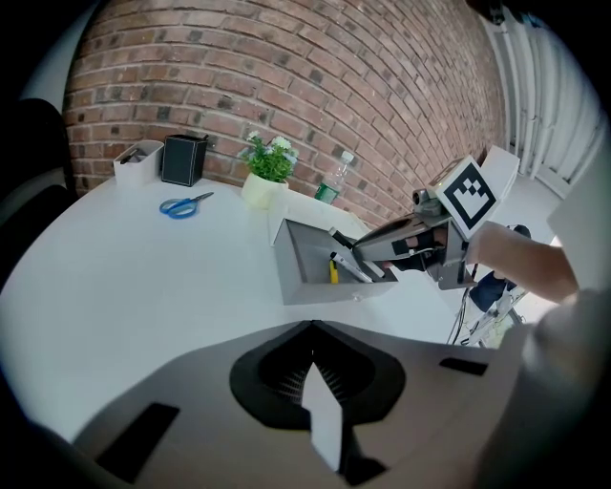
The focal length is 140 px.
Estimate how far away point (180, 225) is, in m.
0.203
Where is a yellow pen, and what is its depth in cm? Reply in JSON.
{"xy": [331, 264], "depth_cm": 28.9}
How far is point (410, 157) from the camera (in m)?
0.528
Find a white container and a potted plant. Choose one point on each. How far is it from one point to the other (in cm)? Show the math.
White container: at (258, 191), depth ~ 34.2 cm
Potted plant: at (272, 161), depth ~ 31.6 cm
Gap across the image ~ 7.7 cm
Depth gap = 34.2 - 31.6 = 2.6 cm
Straight-line distance = sqrt(gap across the image**2 + depth gap**2) = sqrt(7.7**2 + 2.6**2) = 8.1 cm
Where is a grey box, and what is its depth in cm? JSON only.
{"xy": [302, 246], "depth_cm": 30.1}
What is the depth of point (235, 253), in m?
0.221
